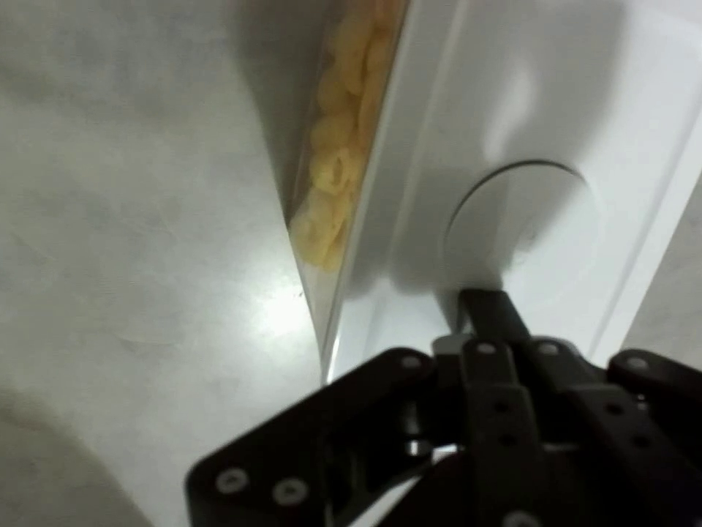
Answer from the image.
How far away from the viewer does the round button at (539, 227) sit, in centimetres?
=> about 16.4 centimetres
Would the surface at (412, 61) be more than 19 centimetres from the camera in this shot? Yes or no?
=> no
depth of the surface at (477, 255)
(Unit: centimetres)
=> about 16.5 centimetres
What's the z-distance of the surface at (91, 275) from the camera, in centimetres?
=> about 30.7 centimetres
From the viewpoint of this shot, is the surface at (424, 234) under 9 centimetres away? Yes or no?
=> no
